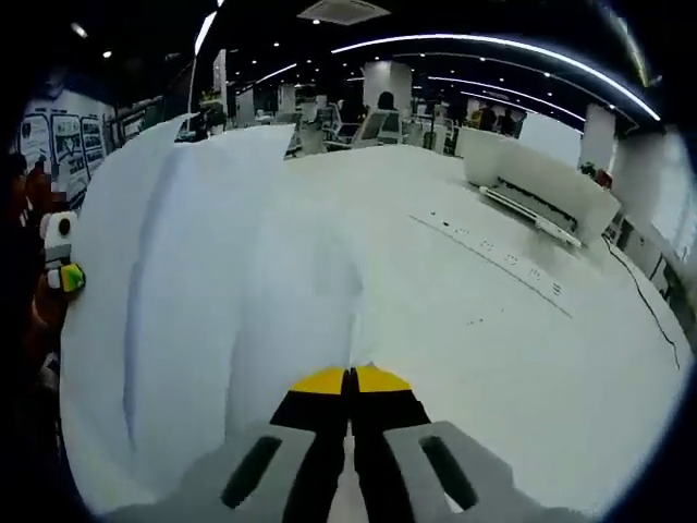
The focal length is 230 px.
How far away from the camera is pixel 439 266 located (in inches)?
9.82

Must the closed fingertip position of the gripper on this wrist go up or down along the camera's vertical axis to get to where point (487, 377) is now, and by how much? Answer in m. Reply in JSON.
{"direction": "down", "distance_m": 0.035}

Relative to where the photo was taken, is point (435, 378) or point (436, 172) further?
point (436, 172)

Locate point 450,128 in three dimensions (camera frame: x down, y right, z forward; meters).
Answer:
(-3.031, 2.234, 4.060)

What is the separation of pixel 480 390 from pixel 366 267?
6.56 inches

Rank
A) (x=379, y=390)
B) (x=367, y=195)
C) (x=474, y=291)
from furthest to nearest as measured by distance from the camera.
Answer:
(x=367, y=195) > (x=474, y=291) > (x=379, y=390)

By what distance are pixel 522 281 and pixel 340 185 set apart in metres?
0.365

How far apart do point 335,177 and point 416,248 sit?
0.296 metres

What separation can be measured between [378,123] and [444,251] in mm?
1889

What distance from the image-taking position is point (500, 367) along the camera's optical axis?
0.148 m

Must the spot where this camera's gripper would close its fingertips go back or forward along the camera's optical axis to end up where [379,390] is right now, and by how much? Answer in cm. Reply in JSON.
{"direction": "back", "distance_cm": 4.4}

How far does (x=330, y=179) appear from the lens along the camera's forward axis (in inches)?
18.67

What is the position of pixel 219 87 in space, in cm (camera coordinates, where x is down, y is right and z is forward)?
(-243.5, -178.5, 204.6)

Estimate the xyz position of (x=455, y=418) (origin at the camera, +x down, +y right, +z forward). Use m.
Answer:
(0.108, 0.074, 0.121)

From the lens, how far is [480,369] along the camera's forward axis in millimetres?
149

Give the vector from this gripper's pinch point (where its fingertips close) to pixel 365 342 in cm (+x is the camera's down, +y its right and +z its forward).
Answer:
(0.6, 0.1, 4.6)

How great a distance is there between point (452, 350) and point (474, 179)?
50.6cm

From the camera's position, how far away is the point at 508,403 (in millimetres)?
121

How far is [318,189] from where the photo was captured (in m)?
0.427

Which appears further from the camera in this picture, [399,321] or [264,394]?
[399,321]

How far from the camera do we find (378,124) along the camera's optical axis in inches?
68.21

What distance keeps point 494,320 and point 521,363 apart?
0.172 ft

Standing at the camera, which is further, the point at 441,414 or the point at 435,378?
the point at 435,378

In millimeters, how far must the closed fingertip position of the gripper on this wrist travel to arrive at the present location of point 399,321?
71

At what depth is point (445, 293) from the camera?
21.6cm

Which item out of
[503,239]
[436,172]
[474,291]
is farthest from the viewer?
[436,172]

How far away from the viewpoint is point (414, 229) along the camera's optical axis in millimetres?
311
